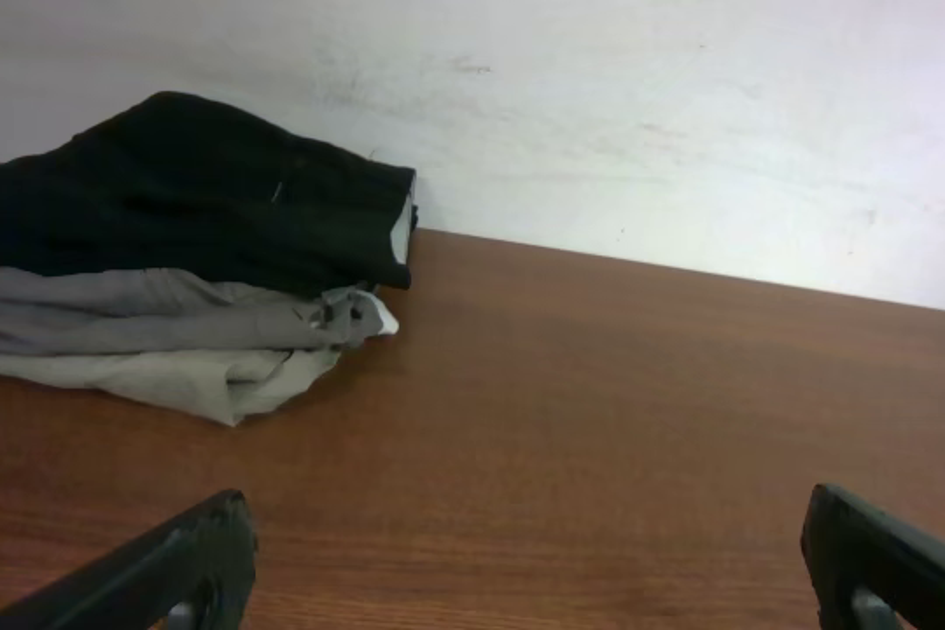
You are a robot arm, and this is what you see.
the dark cloth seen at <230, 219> sideways distance from gripper: Left 189 mm
TCP to the dark cloth along tool axis: 271 mm
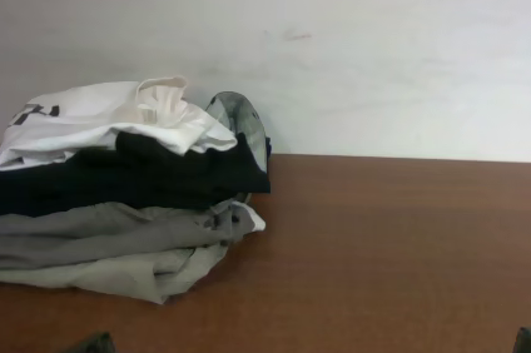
the dark cloth seen at <139, 175> sideways distance from gripper: Left 158 mm
TCP to the dark cloth seen at <139, 175> along tool axis: 263 mm
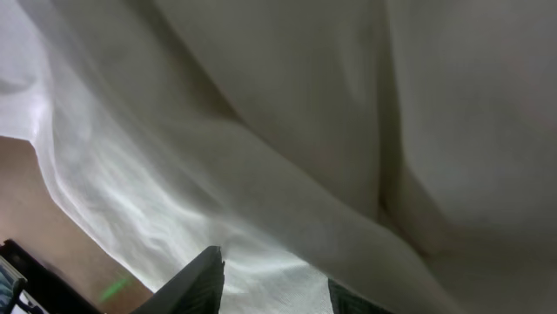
the white cloth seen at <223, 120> sideways distance from gripper: Left 20 mm
TCP to the white cloth along tool axis: 33 mm
